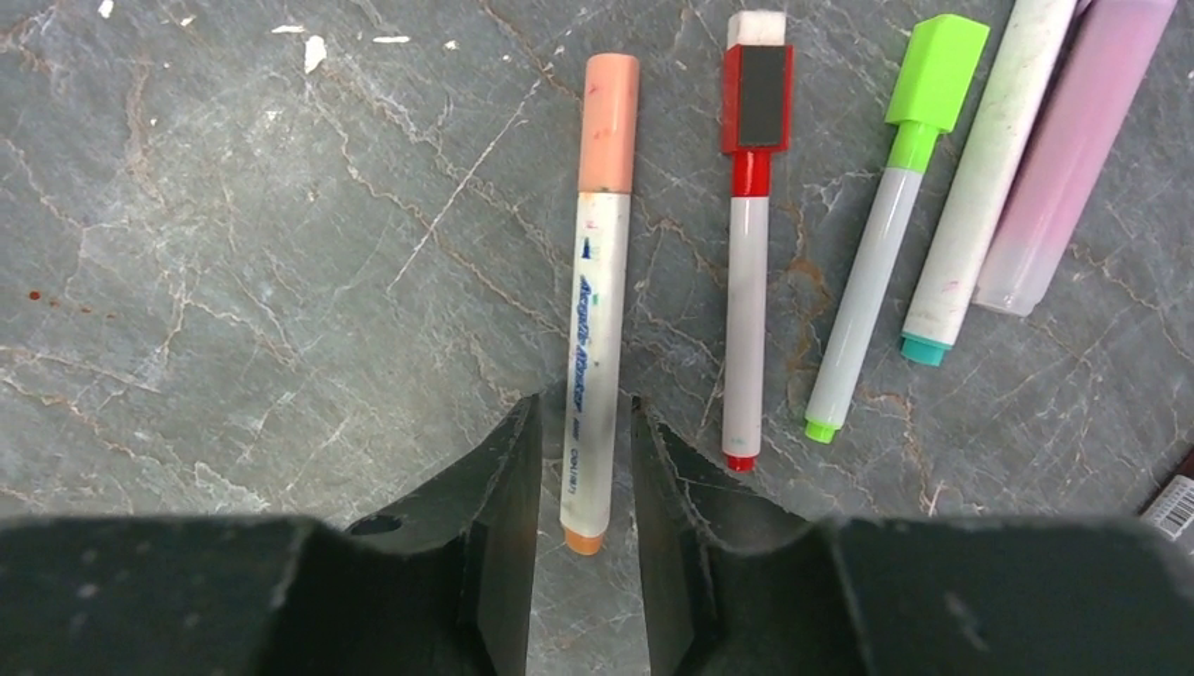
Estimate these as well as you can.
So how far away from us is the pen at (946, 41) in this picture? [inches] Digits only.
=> 5.5
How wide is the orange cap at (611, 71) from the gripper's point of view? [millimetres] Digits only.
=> 12
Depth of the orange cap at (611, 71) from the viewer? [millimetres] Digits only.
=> 134
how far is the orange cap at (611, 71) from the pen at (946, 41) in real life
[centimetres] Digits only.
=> 7.8
